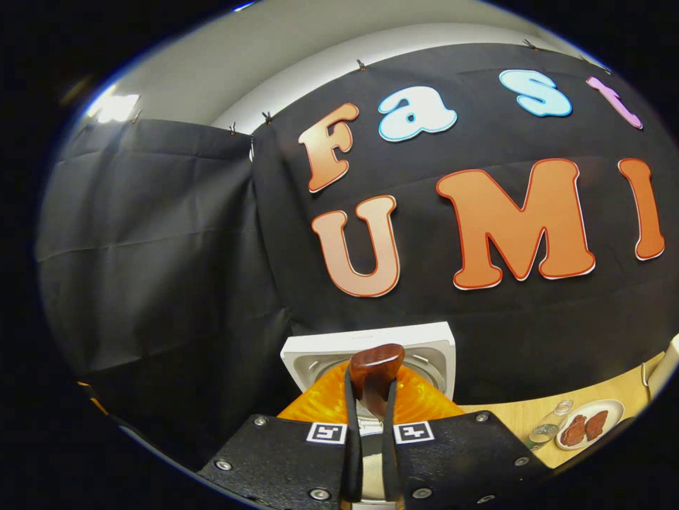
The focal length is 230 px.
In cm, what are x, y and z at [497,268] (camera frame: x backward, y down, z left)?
(-43.5, 3.3, -36.2)

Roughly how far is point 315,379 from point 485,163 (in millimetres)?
614

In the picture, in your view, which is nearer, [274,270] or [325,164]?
[325,164]

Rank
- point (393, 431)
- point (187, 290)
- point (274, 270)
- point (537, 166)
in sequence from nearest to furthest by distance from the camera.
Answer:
point (393, 431) → point (537, 166) → point (187, 290) → point (274, 270)

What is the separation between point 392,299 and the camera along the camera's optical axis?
62.5 centimetres

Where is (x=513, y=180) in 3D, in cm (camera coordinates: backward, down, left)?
(-38.8, -20.4, -39.6)

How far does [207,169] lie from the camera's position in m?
0.794

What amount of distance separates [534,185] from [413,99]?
45.4cm

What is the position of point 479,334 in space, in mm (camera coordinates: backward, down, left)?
(-470, 233, -351)

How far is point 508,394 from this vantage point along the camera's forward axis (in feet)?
1.311

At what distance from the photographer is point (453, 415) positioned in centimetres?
6.2

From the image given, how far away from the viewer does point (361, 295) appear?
0.696 m

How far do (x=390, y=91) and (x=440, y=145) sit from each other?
31.6 centimetres

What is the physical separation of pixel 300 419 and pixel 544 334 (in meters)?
0.610

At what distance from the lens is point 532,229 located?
1.227ft

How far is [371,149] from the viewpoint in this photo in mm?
616

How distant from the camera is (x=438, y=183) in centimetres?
50.2

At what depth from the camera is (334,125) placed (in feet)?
2.290

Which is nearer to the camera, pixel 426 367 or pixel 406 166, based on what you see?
pixel 426 367

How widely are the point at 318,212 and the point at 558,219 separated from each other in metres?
0.714

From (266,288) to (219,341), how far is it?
315mm

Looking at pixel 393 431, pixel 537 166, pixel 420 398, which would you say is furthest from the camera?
pixel 537 166

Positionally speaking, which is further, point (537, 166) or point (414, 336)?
point (537, 166)
